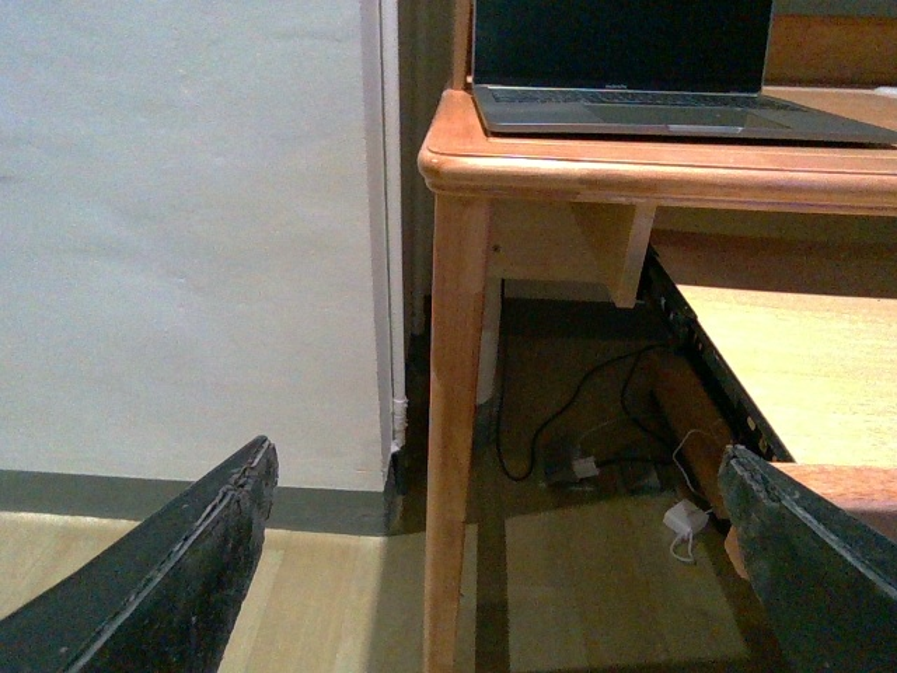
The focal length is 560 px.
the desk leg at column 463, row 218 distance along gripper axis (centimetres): 27.8
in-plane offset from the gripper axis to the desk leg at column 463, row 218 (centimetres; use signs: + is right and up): (0.2, -4.1)
